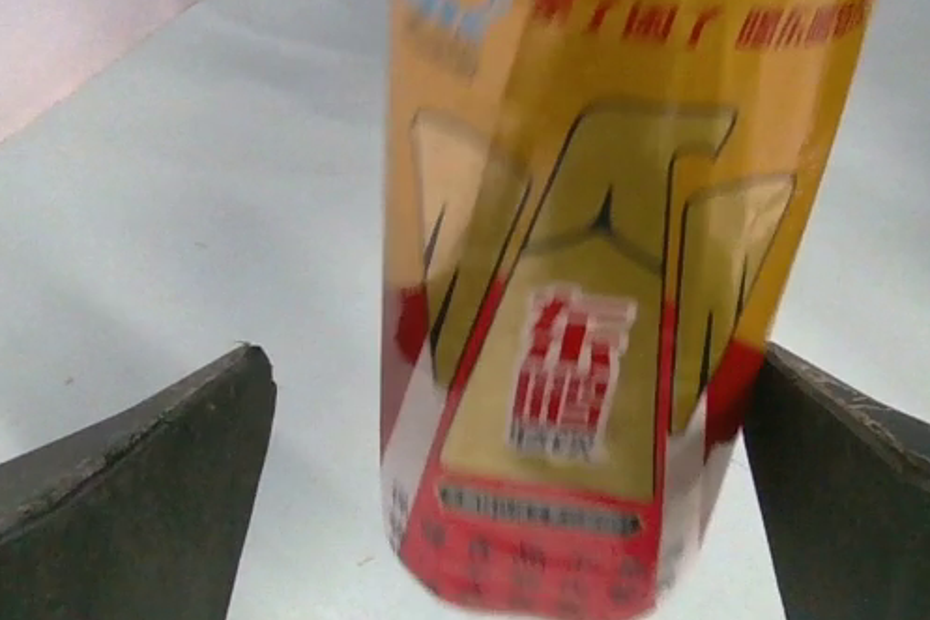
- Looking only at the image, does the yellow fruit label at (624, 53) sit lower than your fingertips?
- No.
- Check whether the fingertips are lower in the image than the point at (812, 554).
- No.
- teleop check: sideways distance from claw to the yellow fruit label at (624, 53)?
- 1.5 centimeters right.
